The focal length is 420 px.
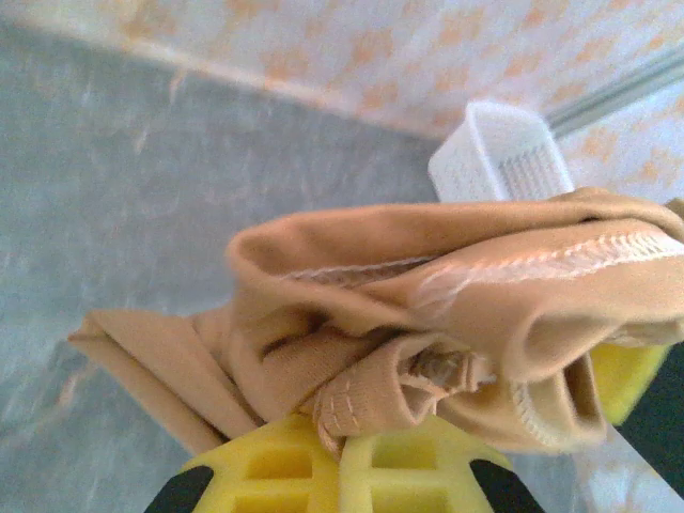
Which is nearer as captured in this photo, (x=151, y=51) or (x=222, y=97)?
(x=151, y=51)

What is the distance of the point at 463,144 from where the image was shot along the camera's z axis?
534mm

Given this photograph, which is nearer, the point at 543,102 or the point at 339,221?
the point at 339,221

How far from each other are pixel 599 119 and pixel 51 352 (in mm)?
760

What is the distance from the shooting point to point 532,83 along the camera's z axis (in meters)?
0.574

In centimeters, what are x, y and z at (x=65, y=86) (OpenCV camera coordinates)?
(-21.0, -13.3, 32.3)

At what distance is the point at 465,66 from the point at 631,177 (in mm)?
336

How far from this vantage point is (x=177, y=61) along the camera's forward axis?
1.271 ft

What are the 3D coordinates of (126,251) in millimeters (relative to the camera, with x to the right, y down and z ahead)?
(-160, -4, 318)

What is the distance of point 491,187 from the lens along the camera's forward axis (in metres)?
0.500

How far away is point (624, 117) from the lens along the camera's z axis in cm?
63.3

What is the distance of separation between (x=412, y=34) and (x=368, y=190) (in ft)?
0.574

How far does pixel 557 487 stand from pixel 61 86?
754mm

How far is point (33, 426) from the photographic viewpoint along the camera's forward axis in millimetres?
256

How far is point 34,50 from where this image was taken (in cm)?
31.6

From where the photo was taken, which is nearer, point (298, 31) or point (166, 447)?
point (166, 447)

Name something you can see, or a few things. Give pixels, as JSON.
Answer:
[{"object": "basket", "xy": [499, 160]}]

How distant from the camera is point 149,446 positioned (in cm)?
29.1
